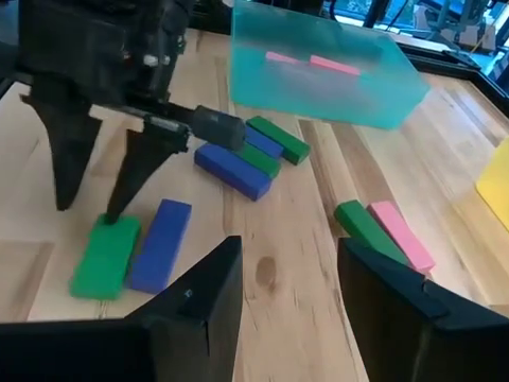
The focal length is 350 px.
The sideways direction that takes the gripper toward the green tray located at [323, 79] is right.
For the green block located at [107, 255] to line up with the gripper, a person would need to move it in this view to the right.
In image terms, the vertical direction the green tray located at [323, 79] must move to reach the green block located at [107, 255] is down.
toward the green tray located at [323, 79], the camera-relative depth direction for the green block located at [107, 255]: farther
